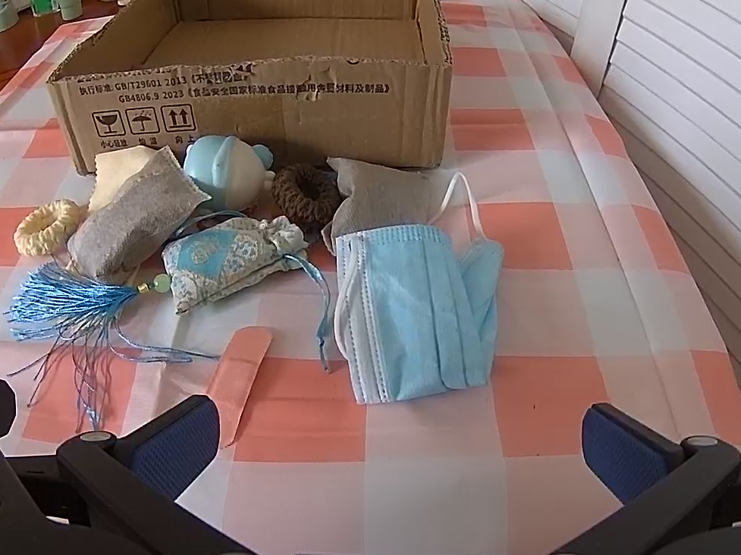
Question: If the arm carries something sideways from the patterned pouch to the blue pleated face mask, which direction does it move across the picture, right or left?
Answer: Right

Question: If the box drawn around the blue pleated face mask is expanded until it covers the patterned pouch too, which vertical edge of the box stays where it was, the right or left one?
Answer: Right

